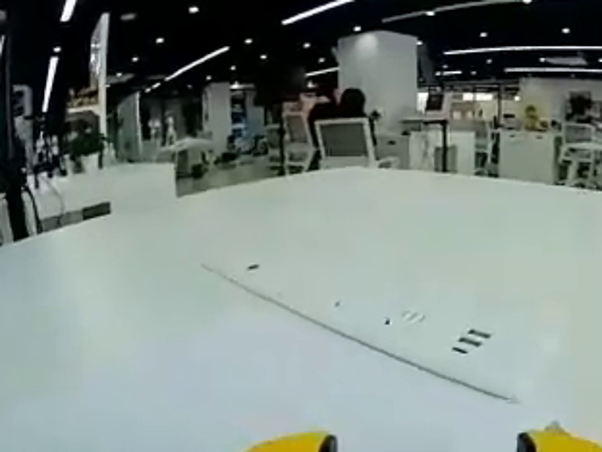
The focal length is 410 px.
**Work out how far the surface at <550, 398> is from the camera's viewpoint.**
Depth: 13.6 centimetres.

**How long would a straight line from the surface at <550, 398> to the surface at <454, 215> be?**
Straight line: 34.7 centimetres.

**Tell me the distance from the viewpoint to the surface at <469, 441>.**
The camera is 12.6 centimetres from the surface at <469, 441>.

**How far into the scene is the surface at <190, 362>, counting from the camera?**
21.1 centimetres from the camera.

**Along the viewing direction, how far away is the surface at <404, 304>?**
24.8 centimetres, roughly.

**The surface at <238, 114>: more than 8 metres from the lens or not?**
No

